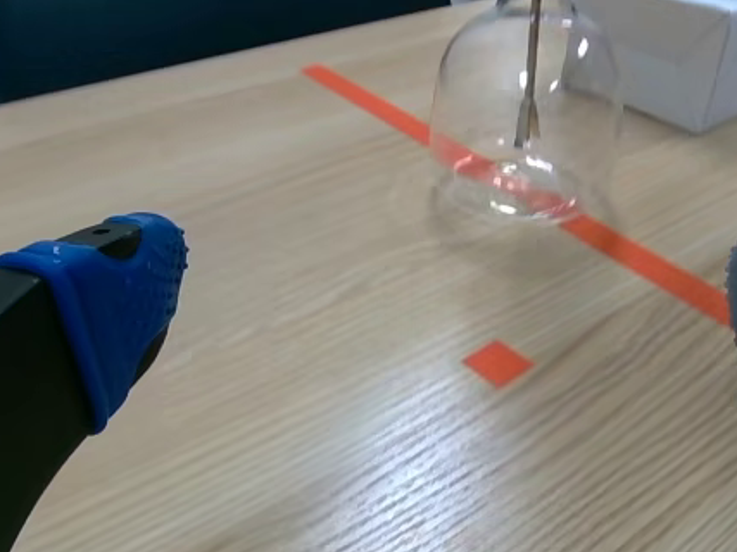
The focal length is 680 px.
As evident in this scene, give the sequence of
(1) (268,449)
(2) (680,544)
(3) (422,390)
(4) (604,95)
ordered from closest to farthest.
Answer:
(2) (680,544) < (1) (268,449) < (3) (422,390) < (4) (604,95)

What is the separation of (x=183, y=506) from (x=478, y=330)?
130 millimetres

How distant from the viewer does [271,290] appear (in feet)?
0.987

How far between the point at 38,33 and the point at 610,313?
46.4 cm

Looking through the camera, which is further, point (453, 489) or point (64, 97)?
point (64, 97)

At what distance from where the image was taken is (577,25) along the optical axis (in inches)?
11.61

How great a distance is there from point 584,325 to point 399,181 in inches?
5.58

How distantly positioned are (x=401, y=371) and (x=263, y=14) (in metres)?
0.457

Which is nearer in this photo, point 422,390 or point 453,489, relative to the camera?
point 453,489

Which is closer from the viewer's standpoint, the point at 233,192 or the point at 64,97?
the point at 233,192

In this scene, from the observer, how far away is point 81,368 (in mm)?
93

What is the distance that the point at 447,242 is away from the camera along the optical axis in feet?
1.077

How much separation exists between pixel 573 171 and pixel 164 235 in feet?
0.815

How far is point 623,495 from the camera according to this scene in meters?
0.213

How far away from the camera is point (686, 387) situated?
249 millimetres

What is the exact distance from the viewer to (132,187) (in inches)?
14.87

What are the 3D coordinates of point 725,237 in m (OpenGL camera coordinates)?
(0.176, 0.019, -0.327)

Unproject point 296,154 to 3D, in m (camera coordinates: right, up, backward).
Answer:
(-0.043, 0.073, -0.406)

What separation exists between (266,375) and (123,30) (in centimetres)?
40.9

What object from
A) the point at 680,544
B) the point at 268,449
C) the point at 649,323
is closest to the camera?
the point at 680,544

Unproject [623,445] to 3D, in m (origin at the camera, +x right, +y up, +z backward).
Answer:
(0.087, -0.058, -0.229)

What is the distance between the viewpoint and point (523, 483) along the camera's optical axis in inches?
8.59

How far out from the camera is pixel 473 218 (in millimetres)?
345
